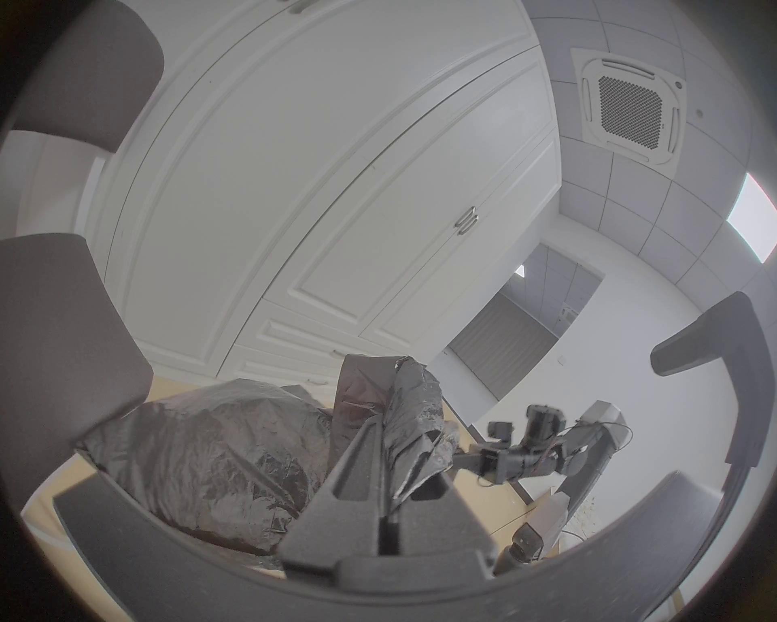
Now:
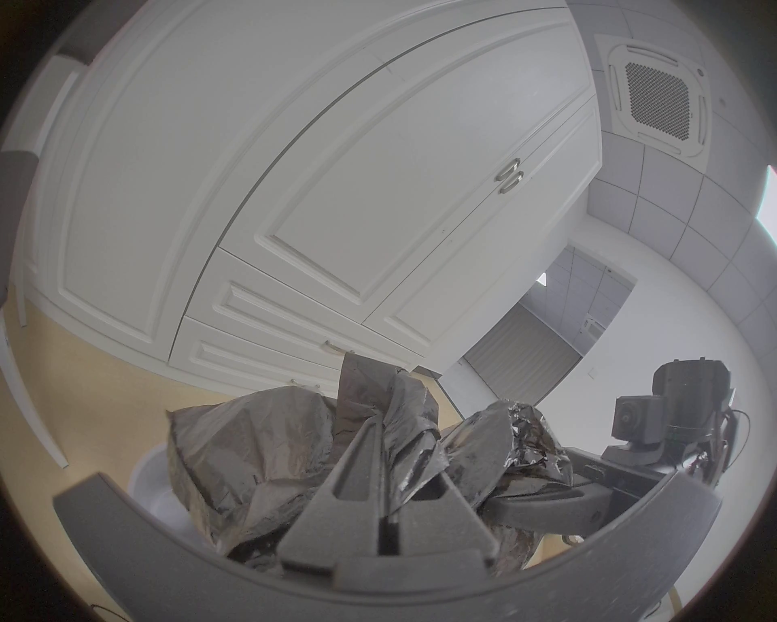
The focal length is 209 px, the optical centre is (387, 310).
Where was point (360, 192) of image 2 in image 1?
[356, 254]
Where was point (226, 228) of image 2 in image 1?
[268, 286]
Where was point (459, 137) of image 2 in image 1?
[426, 203]
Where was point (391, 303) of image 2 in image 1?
[379, 320]
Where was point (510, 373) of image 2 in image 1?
[494, 359]
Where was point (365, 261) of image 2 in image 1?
[360, 296]
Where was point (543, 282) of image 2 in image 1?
[521, 274]
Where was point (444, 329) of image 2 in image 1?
[421, 332]
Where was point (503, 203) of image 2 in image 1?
[462, 240]
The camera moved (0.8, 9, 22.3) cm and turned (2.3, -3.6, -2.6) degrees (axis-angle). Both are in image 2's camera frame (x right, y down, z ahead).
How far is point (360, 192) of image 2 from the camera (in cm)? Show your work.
In image 1: (356, 254)
Lens distortion: too large to triangulate
Depth by eye ~ 36.9 cm
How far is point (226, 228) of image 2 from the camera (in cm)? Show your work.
In image 1: (268, 286)
Lens distortion: too large to triangulate
Depth by eye ~ 29.8 cm
